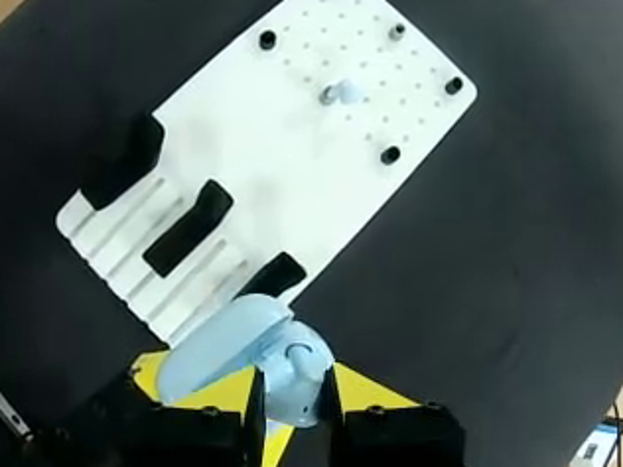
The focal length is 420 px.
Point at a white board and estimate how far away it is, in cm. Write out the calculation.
Location: (304, 174)
Edges: (188, 82), (348, 242)
Size in pixels = √((348 − 188)² + (242 − 82)²) = 226 px
Physical size ≈ 15.8 cm
Distance = focal length × physical size ÷ size in pixels = 420 × 15.8 ÷ 226 = 29.4 cm
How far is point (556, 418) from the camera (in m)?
0.306
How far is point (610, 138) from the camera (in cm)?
33.0
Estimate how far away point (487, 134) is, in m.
0.309
